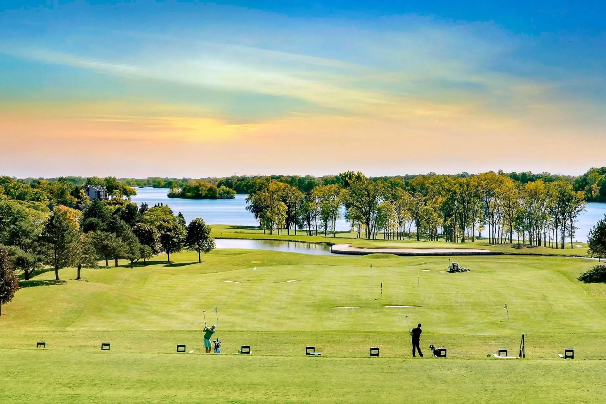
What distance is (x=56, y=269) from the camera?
4650 cm

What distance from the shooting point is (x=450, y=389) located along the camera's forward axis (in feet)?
60.0

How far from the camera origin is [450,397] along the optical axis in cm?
1755

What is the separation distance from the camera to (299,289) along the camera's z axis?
154 feet

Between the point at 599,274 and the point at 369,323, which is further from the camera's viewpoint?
the point at 599,274

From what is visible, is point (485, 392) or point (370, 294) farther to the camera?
point (370, 294)

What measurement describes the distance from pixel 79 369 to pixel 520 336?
2414cm

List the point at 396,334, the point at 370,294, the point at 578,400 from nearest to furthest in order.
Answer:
the point at 578,400, the point at 396,334, the point at 370,294

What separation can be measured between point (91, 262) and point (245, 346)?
31035mm

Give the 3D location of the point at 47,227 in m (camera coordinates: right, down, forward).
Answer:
(-23.63, 2.33, 46.62)

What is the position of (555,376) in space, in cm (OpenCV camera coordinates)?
(991, 684, 1973)

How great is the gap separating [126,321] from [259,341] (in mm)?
12520

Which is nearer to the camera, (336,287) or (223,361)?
(223,361)

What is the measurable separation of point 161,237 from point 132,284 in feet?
96.6

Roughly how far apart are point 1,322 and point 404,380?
28.1m

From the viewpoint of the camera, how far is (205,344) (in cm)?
2533

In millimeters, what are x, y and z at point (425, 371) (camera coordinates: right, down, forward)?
(5033, 6950, 20688)

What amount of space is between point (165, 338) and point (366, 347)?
11650mm

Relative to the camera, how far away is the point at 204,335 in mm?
27094

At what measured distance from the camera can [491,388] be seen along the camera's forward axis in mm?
18516

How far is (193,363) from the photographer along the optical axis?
70.7 ft

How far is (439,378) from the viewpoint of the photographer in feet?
64.3

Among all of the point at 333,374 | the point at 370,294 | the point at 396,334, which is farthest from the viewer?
the point at 370,294
